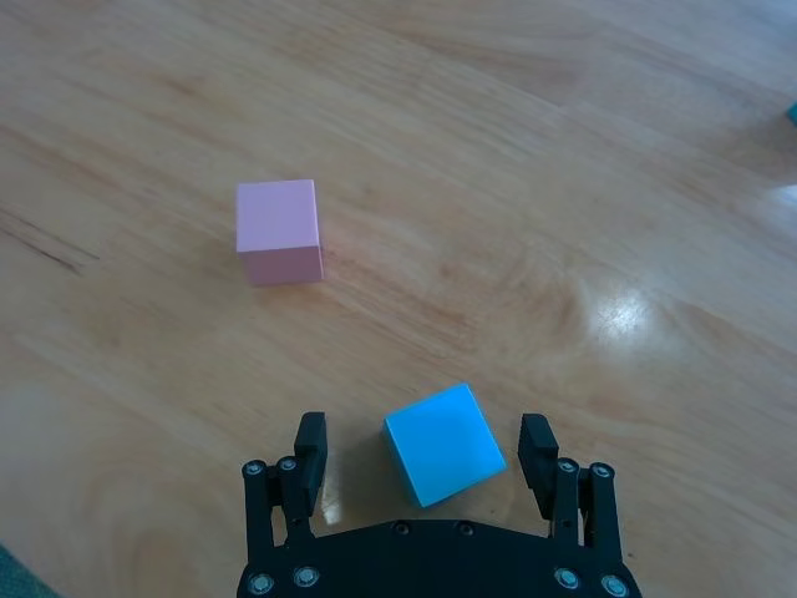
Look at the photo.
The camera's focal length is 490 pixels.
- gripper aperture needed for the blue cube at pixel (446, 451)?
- Close to 3.0 cm.
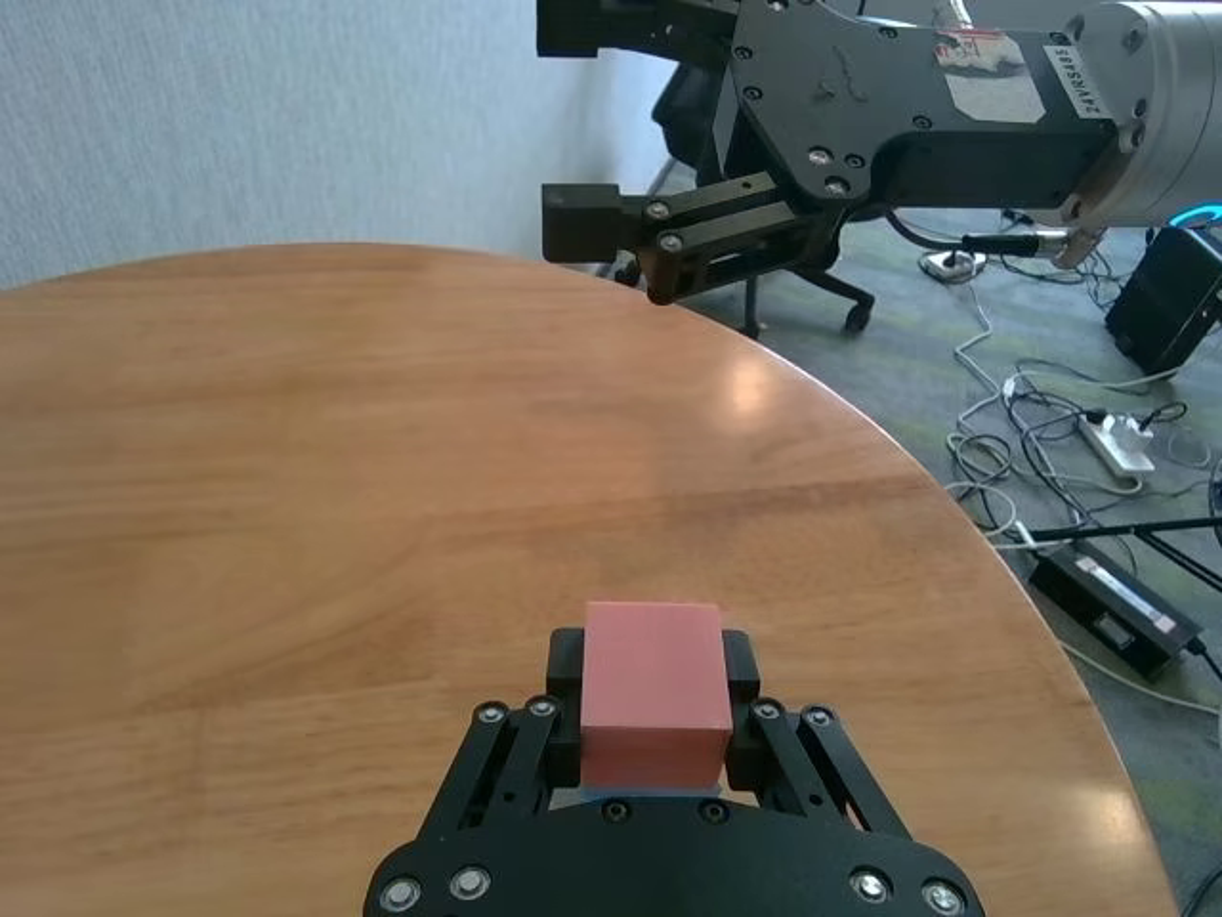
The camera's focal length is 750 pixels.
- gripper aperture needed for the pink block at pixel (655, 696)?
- Close to 2.8 cm.
